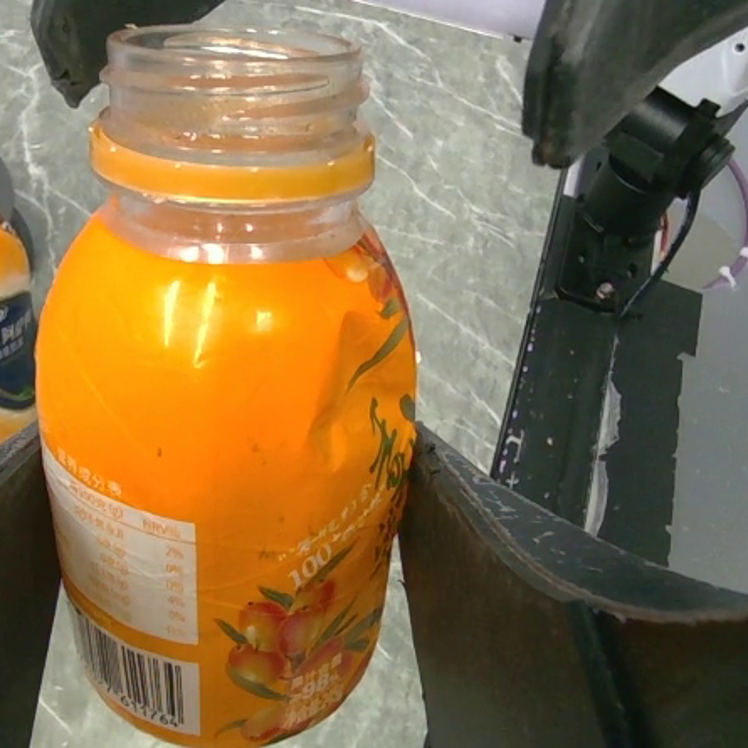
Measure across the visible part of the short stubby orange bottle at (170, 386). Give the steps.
Real size ≈ 5.8 cm
Edges: (37, 386), (414, 386)
Size in pixels = 414 - 37 = 377 px
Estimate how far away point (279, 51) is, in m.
0.090
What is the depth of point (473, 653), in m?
0.092
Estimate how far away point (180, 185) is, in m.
0.089
